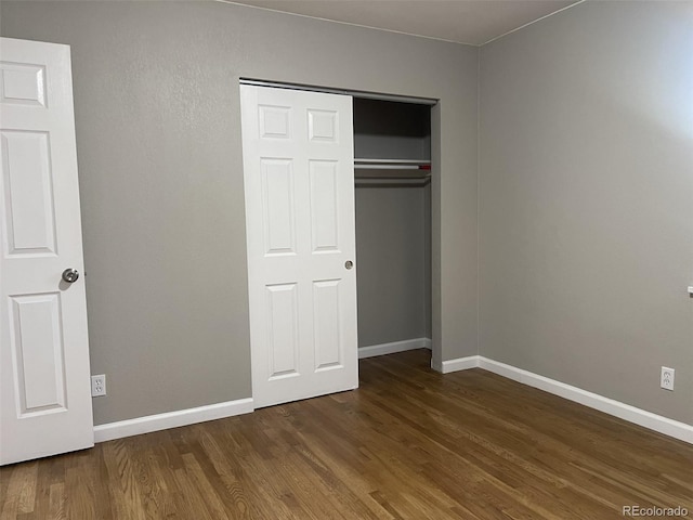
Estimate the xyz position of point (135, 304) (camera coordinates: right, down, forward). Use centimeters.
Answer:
(-121, 26, 305)

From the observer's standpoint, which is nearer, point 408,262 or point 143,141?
point 143,141

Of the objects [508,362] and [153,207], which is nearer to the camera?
[153,207]

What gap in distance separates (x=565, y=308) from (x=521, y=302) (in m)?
0.40

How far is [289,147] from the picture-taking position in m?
3.47

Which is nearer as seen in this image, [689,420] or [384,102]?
[689,420]

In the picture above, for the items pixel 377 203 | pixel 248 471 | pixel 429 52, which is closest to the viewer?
pixel 248 471

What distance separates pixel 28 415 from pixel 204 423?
0.94m

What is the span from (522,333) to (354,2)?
2.52 meters

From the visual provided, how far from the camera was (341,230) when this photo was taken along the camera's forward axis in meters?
3.72

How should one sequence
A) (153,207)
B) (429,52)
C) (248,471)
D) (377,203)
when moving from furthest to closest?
(377,203) → (429,52) → (153,207) → (248,471)

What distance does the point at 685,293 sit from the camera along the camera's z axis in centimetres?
282

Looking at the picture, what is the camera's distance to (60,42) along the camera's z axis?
2793 millimetres

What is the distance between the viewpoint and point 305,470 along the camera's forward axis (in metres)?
2.61

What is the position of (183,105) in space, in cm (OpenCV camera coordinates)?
(-96, -91, 312)

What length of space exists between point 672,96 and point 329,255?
2.21 m

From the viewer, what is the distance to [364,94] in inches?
147

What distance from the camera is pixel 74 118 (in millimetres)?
2787

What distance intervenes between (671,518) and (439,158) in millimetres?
2700

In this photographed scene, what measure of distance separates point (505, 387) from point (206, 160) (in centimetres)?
256

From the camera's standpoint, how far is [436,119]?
4.05 meters

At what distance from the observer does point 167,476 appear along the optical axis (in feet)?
8.44

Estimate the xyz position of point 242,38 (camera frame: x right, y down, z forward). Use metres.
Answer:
(-0.64, -1.36, 3.25)
